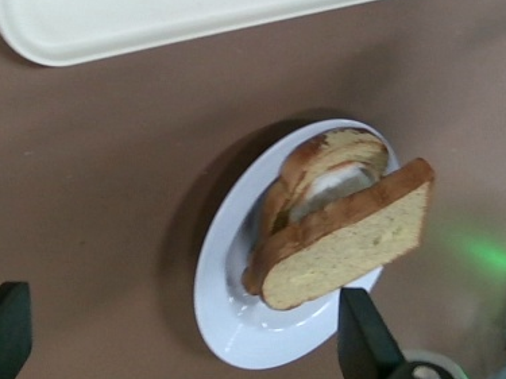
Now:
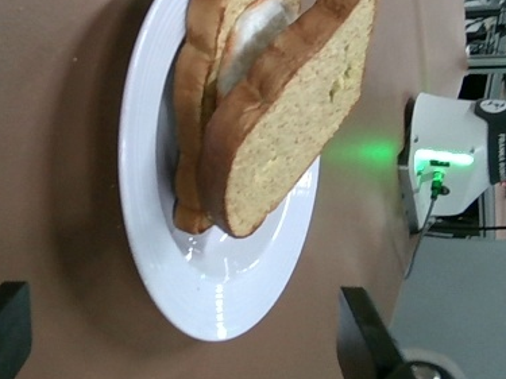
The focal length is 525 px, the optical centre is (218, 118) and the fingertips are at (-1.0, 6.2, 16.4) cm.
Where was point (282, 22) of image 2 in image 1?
[356, 183]
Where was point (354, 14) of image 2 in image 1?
[397, 202]
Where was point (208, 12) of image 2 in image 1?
[294, 170]
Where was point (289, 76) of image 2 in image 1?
[323, 234]
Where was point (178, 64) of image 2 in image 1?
[269, 191]
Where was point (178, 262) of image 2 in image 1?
[225, 310]
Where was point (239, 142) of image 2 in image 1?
[276, 262]
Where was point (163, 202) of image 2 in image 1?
[235, 267]
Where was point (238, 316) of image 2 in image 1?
[252, 356]
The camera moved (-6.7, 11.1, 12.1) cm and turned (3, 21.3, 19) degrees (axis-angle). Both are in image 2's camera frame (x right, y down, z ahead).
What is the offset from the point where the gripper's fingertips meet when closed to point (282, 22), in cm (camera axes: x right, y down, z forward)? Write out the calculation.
In image 1: (356, 183)
Lens distortion: small
With the camera's turn undone = (356, 183) rotated by (-3, -21.3, -19) degrees = (179, 193)
Shift in y = 193 - 22 = 171 px
Pixels from centre = 193 - 118 = 75 px
Depth = (focal length * move down - pixels from centre * move ahead) / shift = (525 * 11.1 - 75 * 12.1) / 171 = (5827.5 - 907.5) / 171 = 4920 / 171 = 28.8 cm
Right of the camera = (x - centre x) * depth / focal length = (282 - 218) * 28.8 / 525 = 3.5 cm
Down from the camera = (y - centre y) * depth / focal length = (22 - 118) * 28.8 / 525 = -5.3 cm
From the fingertips = (right, down, depth) - fingertips = (3.5, -5.3, 28.8) - (-1.0, 6.2, 16.4) = (4.5, -11.5, 12.4) cm
Would the fingertips close on that exact spot? no
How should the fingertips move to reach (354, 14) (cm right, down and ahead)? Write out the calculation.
In image 1: (397, 202)
Lens distortion: small
With the camera's turn undone = (397, 202) rotated by (-3, -21.3, -19) degrees = (220, 196)
Shift in y = 196 - 14 = 182 px
Pixels from centre = 196 - 118 = 78 px
Depth = (focal length * move down - pixels from centre * move ahead) / shift = (525 * 11.1 - 78 * 12.1) / 182 = (5827.5 - 943.8) / 182 = 4883.7 / 182 = 26.8 cm
Right of the camera = (x - centre x) * depth / focal length = (354 - 218) * 26.8 / 525 = 6.9 cm
Down from the camera = (y - centre y) * depth / focal length = (14 - 118) * 26.8 / 525 = -5.3 cm
From the fingertips = (right, down, depth) - fingertips = (6.9, -5.3, 26.8) - (-1.0, 6.2, 16.4) = (7.9, -11.5, 10.4) cm
Would the fingertips close on that exact spot? no
